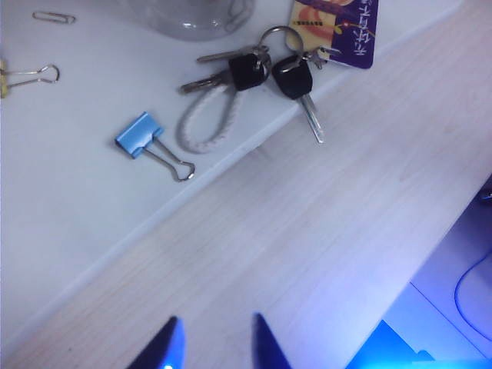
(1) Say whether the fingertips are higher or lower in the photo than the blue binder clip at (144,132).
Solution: lower
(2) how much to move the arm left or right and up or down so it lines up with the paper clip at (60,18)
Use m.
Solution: left 0.123 metres, up 0.063 metres
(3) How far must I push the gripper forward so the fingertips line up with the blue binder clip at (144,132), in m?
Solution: 0.134 metres
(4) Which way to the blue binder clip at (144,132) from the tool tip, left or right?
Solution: left
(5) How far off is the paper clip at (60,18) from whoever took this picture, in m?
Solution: 0.237 metres
